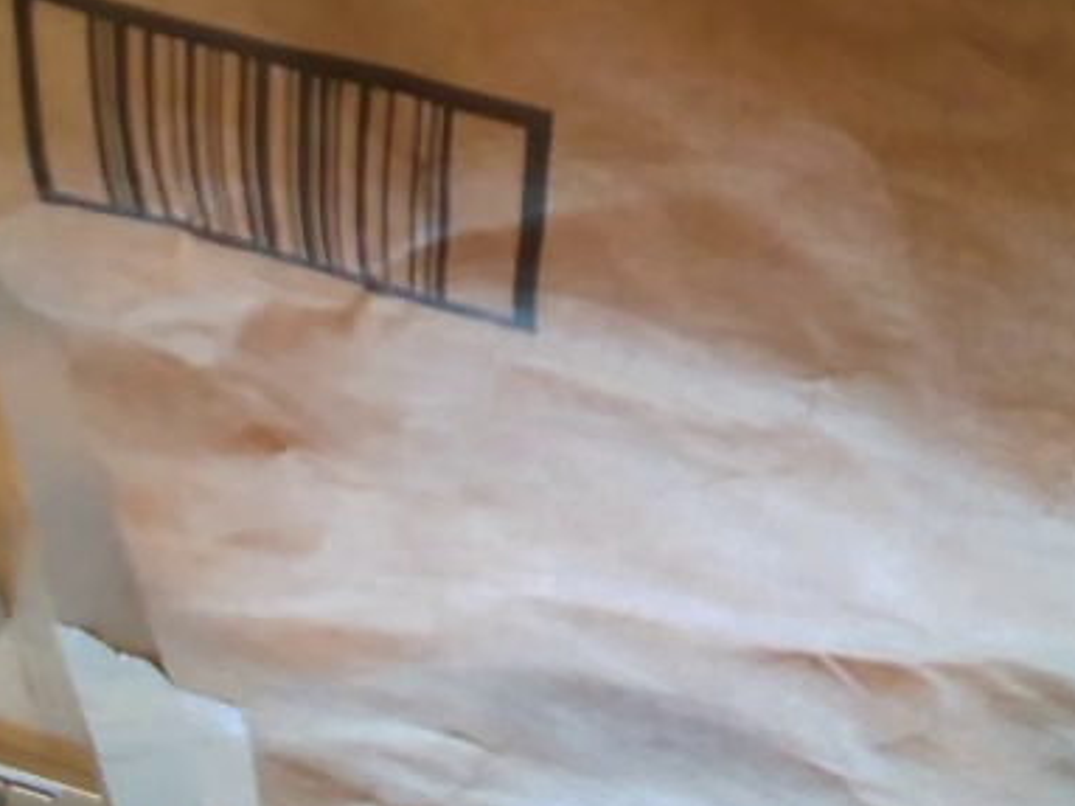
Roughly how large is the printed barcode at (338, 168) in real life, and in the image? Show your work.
Physical size ~ 7.3 cm
Opposite edges: (20, 84), (541, 222)
Apparent size = sqrt((541 - 20)**2 + (222 - 84)**2) = 539 px
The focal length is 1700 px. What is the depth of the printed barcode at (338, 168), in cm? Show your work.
Depth = focal length * physical size / apparent size = 1700 * 7.3 / 539 = 23.0 cm
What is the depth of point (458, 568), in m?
0.299
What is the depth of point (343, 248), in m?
0.227
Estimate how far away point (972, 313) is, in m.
0.202
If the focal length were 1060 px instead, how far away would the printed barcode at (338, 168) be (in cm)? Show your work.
Depth = focal length * physical size / apparent size = 1060 * 7.3 / 539 = 14.4 cm
